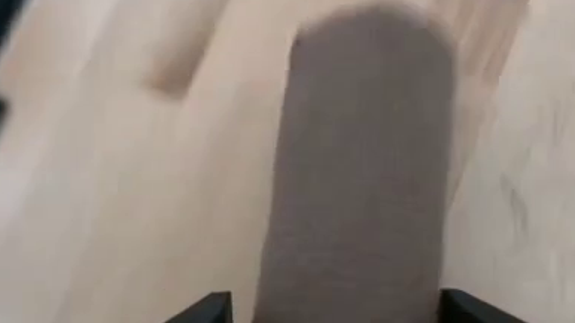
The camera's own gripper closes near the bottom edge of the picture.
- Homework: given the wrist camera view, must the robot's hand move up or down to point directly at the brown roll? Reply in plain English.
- In the wrist camera image, pointing straight at the brown roll requires the gripper to move up.
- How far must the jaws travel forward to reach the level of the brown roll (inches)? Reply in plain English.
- Looking down the gripper's axis, the fingertips are behind the brown roll by 0.5 in.
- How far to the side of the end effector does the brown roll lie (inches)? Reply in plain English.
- The lateral shift required before the jaws line up with the brown roll is 0.2 in to the right.
